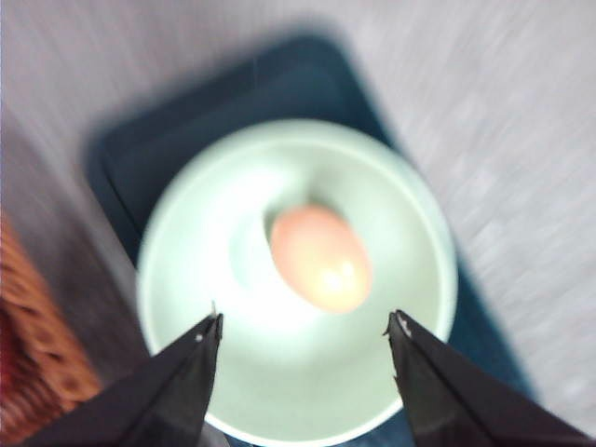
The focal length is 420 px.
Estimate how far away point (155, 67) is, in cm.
26.2
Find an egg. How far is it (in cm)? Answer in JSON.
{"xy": [319, 255], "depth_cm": 24.2}
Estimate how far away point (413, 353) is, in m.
0.104
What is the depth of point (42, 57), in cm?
25.5
